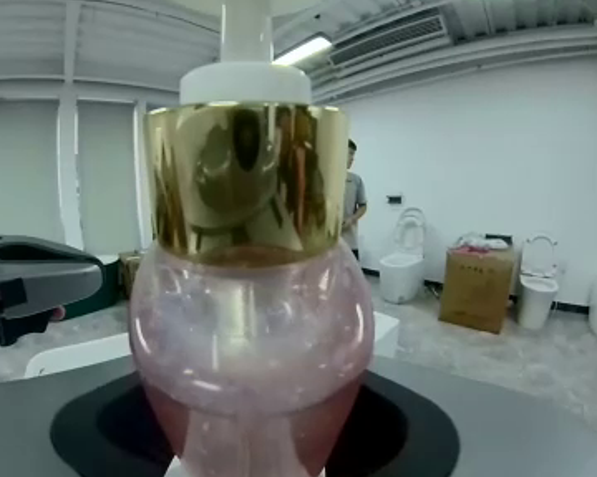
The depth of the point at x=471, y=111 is 224 cm.
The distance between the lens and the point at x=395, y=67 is 227 cm.
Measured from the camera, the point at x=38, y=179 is 190 cm away.
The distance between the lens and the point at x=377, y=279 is 328 cm.
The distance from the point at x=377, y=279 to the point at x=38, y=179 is 436 cm.
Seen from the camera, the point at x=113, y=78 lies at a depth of 209 cm.
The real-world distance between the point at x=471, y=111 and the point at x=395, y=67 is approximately 94 cm.
